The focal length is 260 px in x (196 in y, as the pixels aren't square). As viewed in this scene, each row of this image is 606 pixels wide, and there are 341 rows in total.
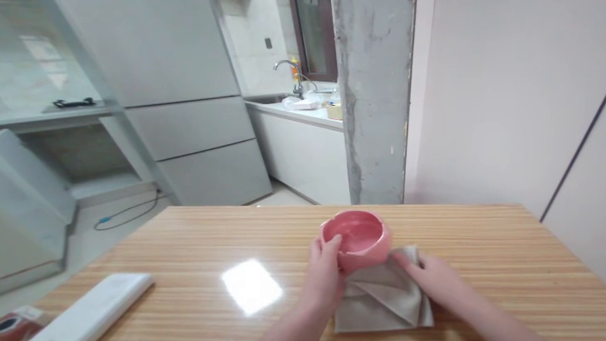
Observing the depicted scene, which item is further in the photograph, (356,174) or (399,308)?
(356,174)

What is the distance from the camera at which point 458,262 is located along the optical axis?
15.54 inches

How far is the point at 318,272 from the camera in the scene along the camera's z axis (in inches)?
12.59

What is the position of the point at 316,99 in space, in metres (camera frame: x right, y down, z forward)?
(0.082, -0.492, 1.362)

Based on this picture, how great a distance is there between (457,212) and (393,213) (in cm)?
14.5

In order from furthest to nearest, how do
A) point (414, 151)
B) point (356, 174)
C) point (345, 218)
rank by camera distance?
point (356, 174), point (414, 151), point (345, 218)

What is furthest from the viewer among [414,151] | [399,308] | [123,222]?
[123,222]

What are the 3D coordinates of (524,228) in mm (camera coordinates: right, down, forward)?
(455, 160, 447)

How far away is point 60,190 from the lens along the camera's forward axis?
2.11 meters

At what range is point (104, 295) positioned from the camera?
0.45m

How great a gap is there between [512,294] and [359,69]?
0.72 m

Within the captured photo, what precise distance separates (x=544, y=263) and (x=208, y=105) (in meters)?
1.58

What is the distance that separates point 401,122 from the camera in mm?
636

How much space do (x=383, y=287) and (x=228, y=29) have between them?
107.37 inches

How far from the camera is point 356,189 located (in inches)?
39.60

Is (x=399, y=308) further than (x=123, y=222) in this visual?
No

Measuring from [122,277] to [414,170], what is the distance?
71.9 centimetres

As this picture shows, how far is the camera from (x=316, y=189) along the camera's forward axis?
5.207ft

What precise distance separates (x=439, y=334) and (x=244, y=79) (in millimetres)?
2635

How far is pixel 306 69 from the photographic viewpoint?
2044 mm

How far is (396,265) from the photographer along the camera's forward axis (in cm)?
35.4

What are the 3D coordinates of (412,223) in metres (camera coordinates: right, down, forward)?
(0.231, 0.149, 0.508)

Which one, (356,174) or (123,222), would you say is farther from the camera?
(123,222)
